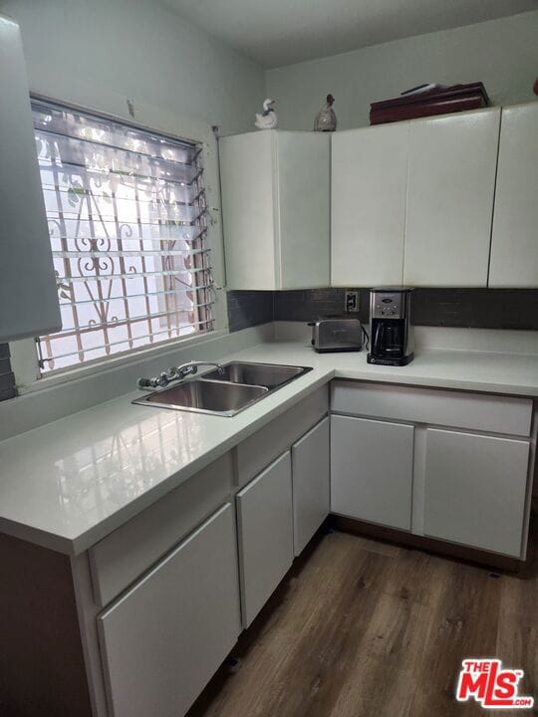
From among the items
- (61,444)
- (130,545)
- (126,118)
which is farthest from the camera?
(126,118)

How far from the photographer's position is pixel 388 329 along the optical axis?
205 centimetres

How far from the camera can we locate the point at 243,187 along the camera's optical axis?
2166 mm

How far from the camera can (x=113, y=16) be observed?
1.60m

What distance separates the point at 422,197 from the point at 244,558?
5.44ft

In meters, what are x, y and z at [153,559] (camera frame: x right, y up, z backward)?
(-0.28, -0.49, -1.12)

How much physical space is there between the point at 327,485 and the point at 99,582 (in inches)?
54.1

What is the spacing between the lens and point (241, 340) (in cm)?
246

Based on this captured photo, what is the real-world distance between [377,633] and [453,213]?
1721 mm

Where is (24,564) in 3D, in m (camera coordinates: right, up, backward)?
(-0.56, -0.47, -1.04)

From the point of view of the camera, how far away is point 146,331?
1925mm

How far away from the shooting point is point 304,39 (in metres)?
2.17

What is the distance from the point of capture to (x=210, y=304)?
2.25m

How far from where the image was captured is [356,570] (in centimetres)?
201

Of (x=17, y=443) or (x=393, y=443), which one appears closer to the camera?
(x=17, y=443)

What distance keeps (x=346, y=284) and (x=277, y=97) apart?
116 cm

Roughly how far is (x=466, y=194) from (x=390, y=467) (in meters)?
1.23

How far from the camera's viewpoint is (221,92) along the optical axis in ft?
7.22

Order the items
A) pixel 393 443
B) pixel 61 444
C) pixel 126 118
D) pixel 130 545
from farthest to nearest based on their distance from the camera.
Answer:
pixel 393 443
pixel 126 118
pixel 61 444
pixel 130 545

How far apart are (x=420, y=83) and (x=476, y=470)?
1.85 metres

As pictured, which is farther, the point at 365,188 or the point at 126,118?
the point at 365,188

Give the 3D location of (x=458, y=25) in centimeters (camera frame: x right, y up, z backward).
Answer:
(87, 153, -209)
